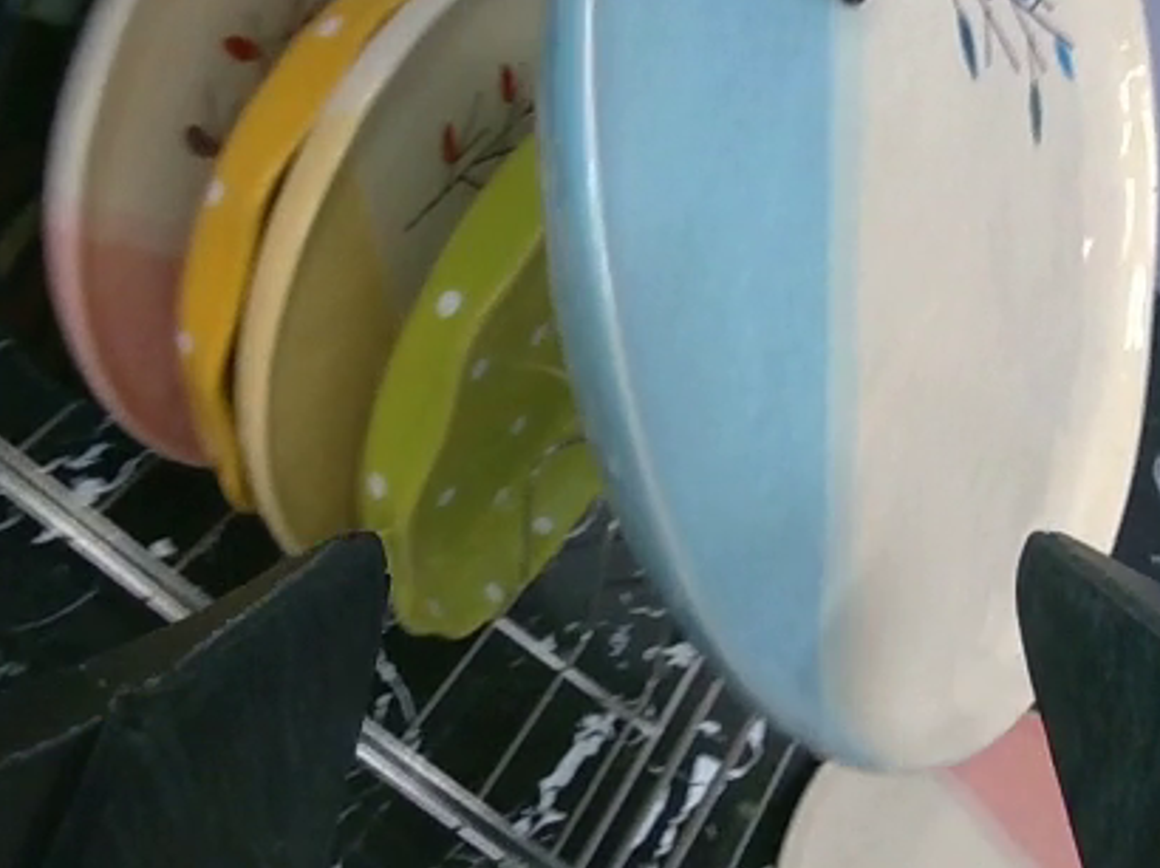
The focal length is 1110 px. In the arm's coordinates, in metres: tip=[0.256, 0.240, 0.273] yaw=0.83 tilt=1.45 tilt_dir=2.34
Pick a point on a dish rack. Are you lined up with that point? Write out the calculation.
Dish rack: at (604, 829)
Spot straight below the gripper: (696, 560)
Error right in the picture ≈ 0.086 m (as if seen from straight overhead; perspective puts the point's pixel left of the landing spot)
Error up in the picture ≈ 0.023 m (as if seen from straight overhead; perspective puts the point's pixel below the landing spot)
Picture right, in the arm's axes = (cos(yaw), sin(yaw)) = (cos(0.83), sin(0.83)) = (0.675, 0.738)
Picture up, in the arm's axes = (-sin(yaw), cos(yaw)) = (-0.738, 0.675)
Move = error right * picture right + error up * picture up = 0.086 * (0.675, 0.738) + 0.023 * (-0.738, 0.675) = (0.041, 0.079) m
Goal = tip + move = (0.256, 0.240) + (0.041, 0.079) = (0.297, 0.319) m
Length of the move = sqrt(0.041^2 + 0.079^2) = 0.089 m
Lined up (within 0.02 m)? 0.089 >= 0.02, so no
